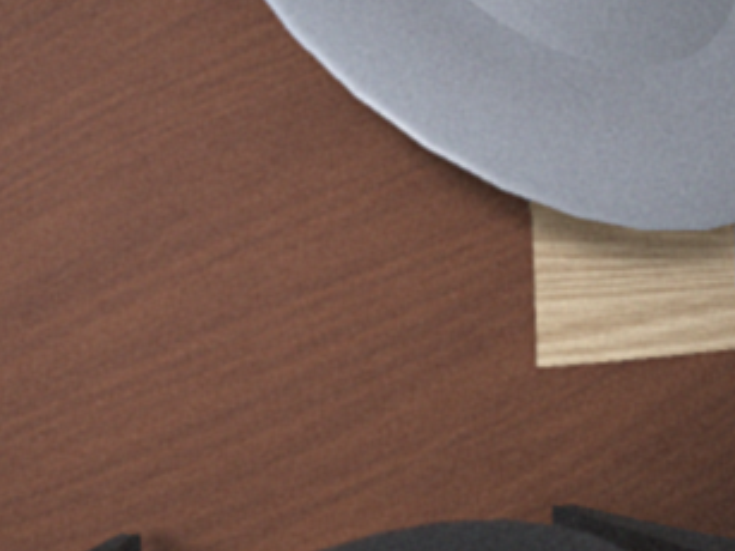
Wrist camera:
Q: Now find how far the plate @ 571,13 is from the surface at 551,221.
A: It comes to 5.6 cm.
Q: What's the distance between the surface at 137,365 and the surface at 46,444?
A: Approximately 3.3 cm.
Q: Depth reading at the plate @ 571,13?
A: Looks like 14.3 cm.
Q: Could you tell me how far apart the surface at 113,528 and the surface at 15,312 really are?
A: Roughly 6.1 cm.
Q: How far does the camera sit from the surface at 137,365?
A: Around 13.5 cm.
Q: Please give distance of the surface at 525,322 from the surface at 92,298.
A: I get 10.6 cm.
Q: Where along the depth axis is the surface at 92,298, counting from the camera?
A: Its depth is about 13.4 cm.
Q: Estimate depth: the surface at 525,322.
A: That's 14.5 cm.
